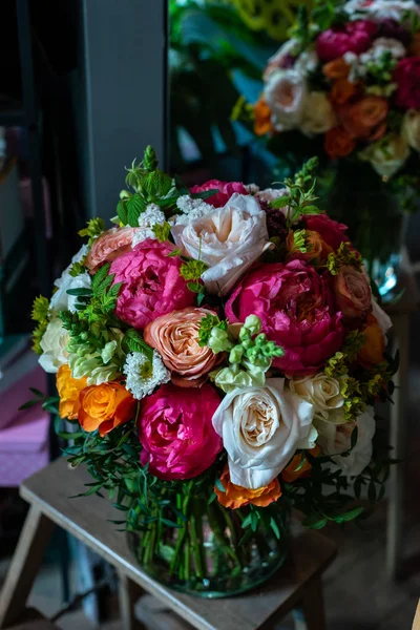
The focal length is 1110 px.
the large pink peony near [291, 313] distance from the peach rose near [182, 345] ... 105 mm
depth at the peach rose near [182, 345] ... 1017 mm
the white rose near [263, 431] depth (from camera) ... 1019 mm
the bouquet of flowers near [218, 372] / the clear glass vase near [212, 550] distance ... 277 mm
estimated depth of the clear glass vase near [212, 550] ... 1213 mm
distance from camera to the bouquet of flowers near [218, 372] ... 1027 mm
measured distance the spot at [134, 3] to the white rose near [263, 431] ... 573 mm
